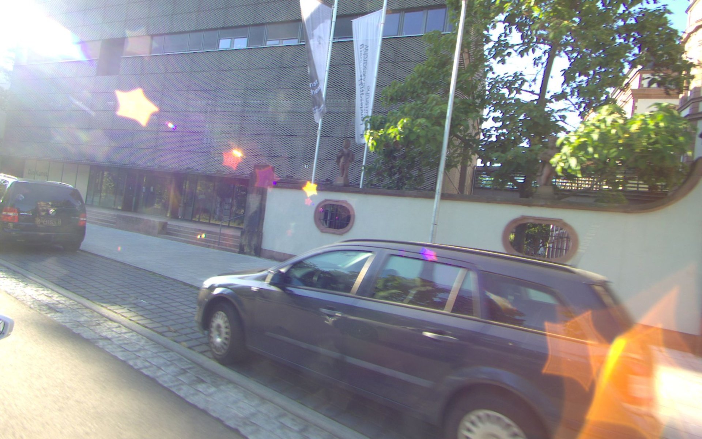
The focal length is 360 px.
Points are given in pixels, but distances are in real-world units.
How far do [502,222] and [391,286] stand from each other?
5937mm

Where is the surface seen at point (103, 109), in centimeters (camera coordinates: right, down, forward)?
(-1592, -733, 2304)

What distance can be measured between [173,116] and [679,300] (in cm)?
2287

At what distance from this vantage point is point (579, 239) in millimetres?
7458

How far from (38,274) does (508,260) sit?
383 inches

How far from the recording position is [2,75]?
32.5m

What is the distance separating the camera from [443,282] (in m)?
2.82

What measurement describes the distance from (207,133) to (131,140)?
592cm

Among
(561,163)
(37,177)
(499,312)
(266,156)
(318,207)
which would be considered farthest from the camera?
(37,177)

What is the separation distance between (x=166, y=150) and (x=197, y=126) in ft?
8.27

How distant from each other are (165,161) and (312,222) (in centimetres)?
1407

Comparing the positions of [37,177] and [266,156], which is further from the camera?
[37,177]

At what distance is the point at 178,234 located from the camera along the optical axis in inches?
593

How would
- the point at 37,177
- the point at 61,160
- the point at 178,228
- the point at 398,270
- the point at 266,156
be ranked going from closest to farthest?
the point at 398,270
the point at 178,228
the point at 266,156
the point at 61,160
the point at 37,177

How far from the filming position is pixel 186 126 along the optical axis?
20.4 m

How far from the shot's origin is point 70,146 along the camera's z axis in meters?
24.1

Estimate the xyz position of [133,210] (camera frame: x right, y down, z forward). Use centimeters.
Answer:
(-1376, -114, 2265)

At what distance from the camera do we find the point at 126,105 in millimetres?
22347

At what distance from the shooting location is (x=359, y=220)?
1029 centimetres

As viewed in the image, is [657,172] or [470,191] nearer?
[657,172]

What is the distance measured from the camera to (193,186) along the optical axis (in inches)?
878

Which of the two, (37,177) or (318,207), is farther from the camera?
(37,177)

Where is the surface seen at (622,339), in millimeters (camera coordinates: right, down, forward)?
(1656, 649, 2211)
